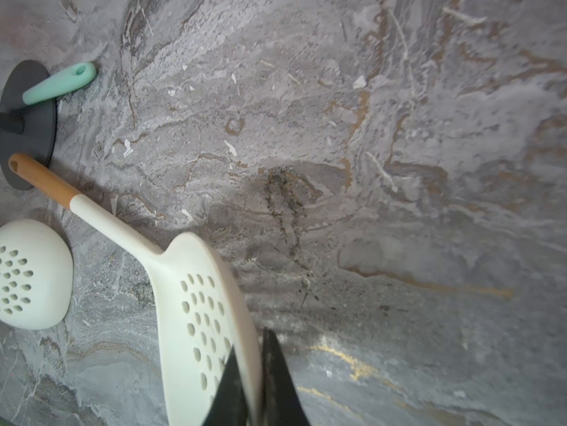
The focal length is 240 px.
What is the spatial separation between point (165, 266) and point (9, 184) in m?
0.30

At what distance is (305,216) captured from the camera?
137 mm

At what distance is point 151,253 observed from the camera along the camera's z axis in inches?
5.99

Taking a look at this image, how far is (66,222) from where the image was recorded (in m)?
0.22

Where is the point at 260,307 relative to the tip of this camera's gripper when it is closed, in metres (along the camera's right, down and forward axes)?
(-0.005, 0.005, 0.052)

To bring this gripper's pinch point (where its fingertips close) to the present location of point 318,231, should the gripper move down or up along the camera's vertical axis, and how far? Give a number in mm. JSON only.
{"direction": "up", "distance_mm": 40}

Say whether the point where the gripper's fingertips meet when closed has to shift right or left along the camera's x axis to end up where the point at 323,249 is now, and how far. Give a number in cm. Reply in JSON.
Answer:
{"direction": "right", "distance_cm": 3.1}

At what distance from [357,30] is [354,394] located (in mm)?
176

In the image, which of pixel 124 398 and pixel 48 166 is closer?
pixel 124 398

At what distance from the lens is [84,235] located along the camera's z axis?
21.0cm

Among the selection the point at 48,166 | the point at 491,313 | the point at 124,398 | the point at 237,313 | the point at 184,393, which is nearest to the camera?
the point at 237,313

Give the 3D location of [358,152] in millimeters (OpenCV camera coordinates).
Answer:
(38, -29, 128)

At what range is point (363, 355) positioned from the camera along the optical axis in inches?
5.01

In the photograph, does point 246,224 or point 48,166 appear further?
point 48,166

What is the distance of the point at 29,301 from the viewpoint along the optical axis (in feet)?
0.67

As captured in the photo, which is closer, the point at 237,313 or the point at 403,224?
the point at 237,313

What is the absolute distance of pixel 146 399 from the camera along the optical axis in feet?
0.60

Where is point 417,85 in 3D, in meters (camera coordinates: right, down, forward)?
(0.062, -0.056, 0.119)

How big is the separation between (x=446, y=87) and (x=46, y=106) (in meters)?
0.35

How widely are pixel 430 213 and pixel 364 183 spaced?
32mm

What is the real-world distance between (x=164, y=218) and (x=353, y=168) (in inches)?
5.47

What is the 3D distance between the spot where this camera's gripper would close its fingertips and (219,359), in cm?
3.8

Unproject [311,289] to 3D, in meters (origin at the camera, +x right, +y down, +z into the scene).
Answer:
(0.015, 0.040, 0.136)

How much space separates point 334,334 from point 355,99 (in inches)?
4.59

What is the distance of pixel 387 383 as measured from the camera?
124 millimetres

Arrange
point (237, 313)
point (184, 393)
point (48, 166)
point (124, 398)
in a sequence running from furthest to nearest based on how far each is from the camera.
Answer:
point (48, 166), point (124, 398), point (184, 393), point (237, 313)

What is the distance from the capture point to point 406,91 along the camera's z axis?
120 mm
